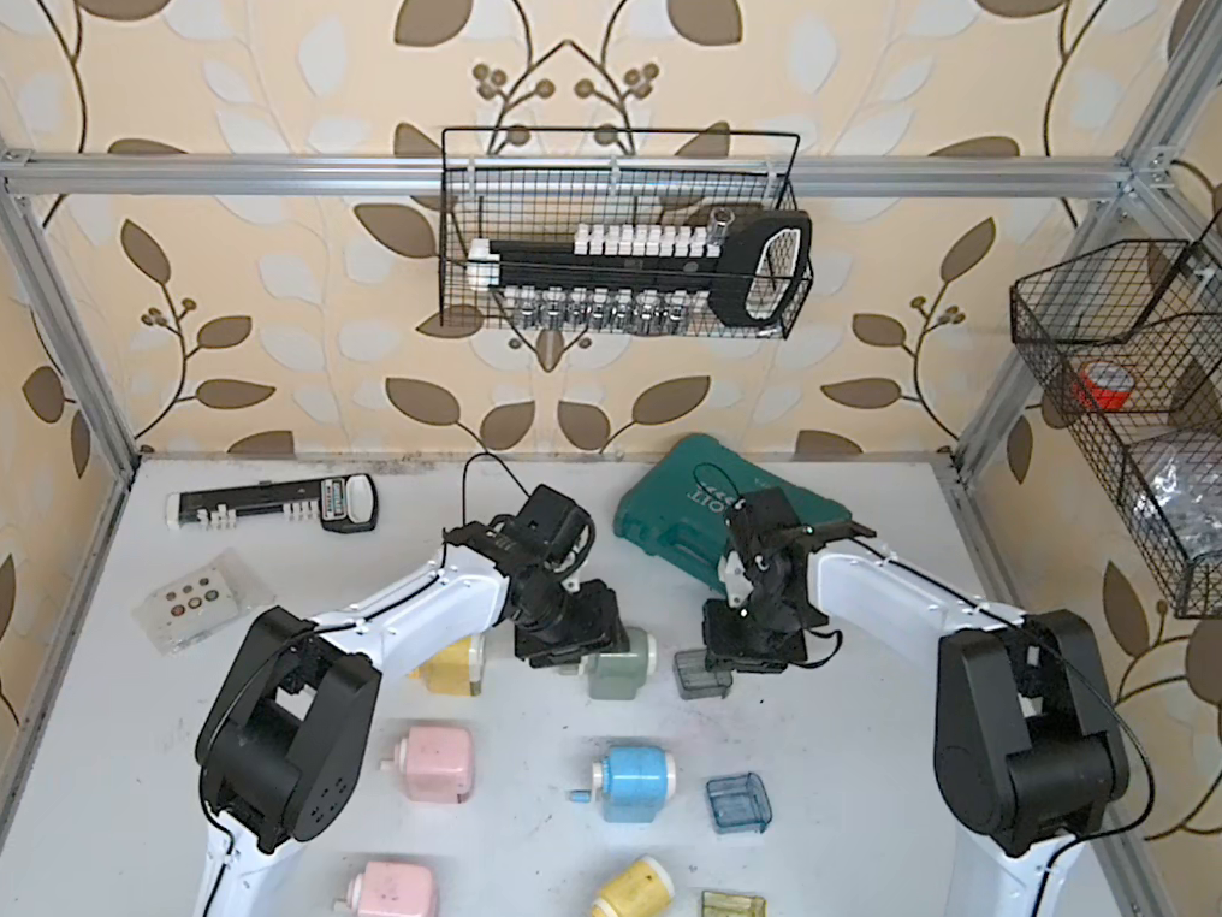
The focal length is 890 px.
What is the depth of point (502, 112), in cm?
89.9
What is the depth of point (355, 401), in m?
1.192
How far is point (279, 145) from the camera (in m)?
0.921
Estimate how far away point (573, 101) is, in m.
0.889
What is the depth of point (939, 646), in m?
0.555
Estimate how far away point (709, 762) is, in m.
0.957
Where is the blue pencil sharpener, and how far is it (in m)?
(629, 782), 0.850 m
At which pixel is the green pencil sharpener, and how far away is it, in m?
(615, 676), 0.956 m
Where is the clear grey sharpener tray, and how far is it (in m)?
(694, 682), 1.000 m
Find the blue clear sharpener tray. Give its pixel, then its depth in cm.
(740, 804), 92.0 cm
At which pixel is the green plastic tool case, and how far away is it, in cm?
(698, 498), 111.3 cm
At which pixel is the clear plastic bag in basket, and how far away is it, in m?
(1193, 496), 0.712 m
